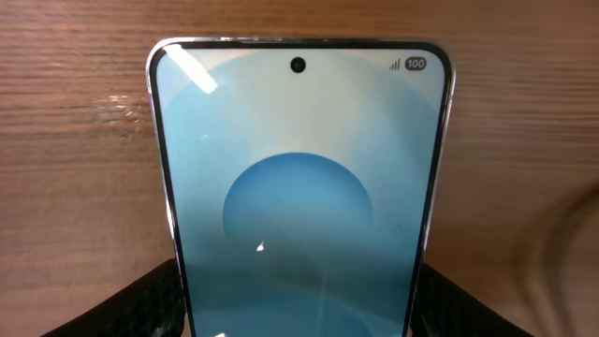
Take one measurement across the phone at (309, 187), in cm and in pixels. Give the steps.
Real size ≈ 7.4 cm
Edge pixels: (165, 187), (433, 187)
Size in pixels = 433 - 165 = 268 px
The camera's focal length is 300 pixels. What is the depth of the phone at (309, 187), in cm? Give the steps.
Depth = focal length × real size / size in pixels = 300 × 7.4 / 268 = 8.3 cm
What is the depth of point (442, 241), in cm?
16.0
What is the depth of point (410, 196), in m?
0.083
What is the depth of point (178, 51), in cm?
7.3
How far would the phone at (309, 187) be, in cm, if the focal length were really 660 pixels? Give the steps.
Depth = focal length × real size / size in pixels = 660 × 7.4 / 268 = 18.2 cm
